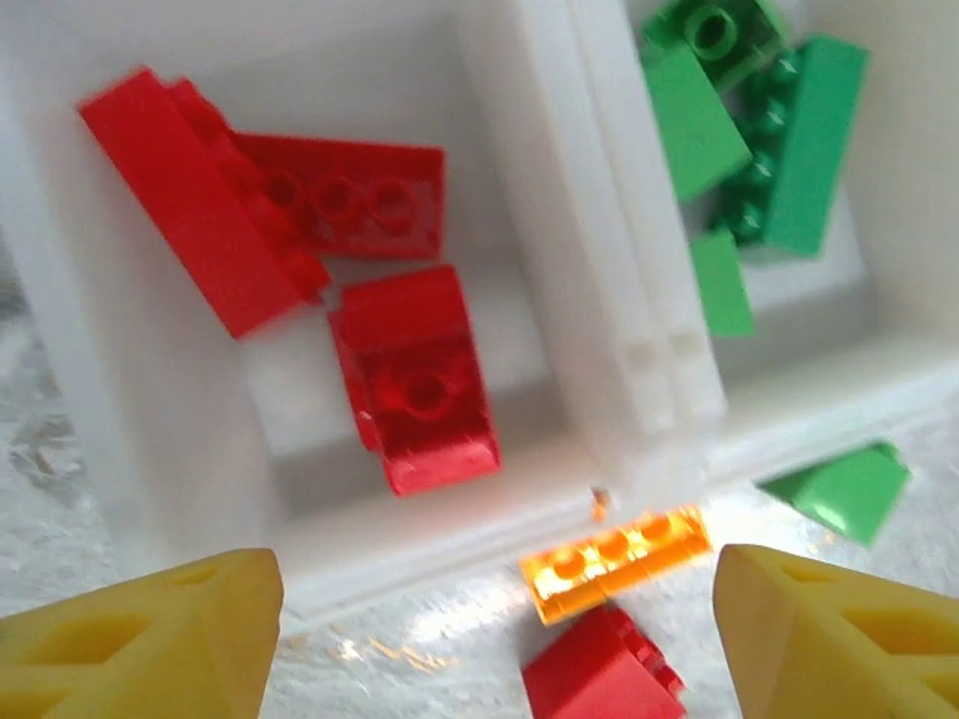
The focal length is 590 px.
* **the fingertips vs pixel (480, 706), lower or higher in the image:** Higher
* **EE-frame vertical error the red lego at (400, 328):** Up by 0.5 in
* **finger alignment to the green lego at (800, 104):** Right by 3.5 in / up by 2.6 in
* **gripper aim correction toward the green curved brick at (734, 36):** Right by 2.8 in / up by 3.3 in
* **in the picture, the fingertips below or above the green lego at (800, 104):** Below
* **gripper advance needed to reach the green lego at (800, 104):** 4.6 in
